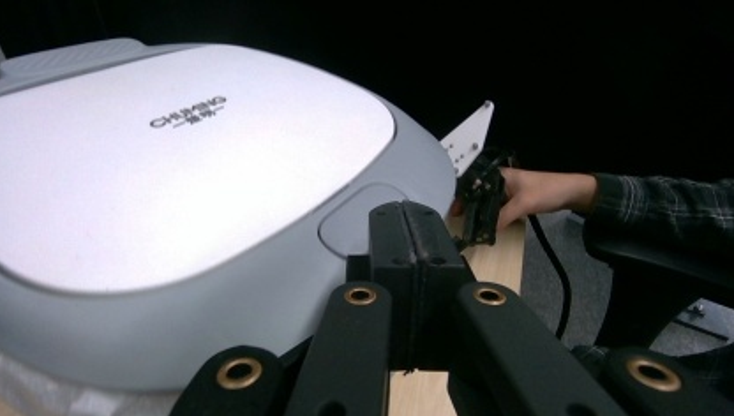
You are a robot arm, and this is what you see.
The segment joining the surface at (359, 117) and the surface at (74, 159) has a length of 12 cm.
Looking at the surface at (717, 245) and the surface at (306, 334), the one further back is the surface at (717, 245).
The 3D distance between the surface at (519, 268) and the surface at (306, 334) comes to 43 cm.
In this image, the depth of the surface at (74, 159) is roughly 14 cm.
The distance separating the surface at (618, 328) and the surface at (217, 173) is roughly 60 cm.
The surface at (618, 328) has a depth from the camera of 54 cm.
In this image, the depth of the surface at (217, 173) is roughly 14 cm.
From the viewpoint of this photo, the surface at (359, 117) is 18 cm away.
